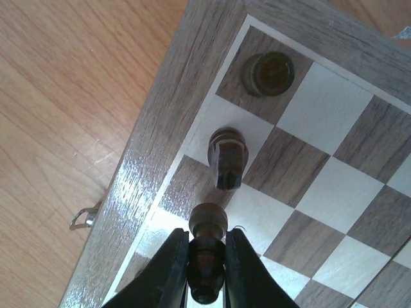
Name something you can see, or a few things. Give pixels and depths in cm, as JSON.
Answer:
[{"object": "dark knight", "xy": [228, 154], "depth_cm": 8.0}, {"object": "dark rook", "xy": [268, 72], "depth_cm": 7.6}, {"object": "checked wooden chessboard", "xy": [161, 150], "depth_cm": 11.7}]

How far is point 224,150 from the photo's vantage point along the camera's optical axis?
0.080 metres

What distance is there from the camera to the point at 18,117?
14.0 cm

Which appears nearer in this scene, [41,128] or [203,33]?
[203,33]

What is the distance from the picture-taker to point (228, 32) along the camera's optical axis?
3.99 inches

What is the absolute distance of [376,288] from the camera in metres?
0.132

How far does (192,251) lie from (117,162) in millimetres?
80

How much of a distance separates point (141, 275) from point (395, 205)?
120mm

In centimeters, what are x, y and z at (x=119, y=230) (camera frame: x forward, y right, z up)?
(13.0, -4.5, -4.0)

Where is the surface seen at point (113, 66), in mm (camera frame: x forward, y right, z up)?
(131, -48, 45)

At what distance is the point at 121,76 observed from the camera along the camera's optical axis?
132mm

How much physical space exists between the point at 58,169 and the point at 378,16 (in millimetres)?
189

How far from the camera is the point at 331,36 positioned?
0.100 metres

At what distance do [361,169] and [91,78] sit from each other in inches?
5.57

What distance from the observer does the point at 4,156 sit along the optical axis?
147mm

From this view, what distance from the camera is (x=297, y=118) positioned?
0.359 feet

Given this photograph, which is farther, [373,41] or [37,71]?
[37,71]
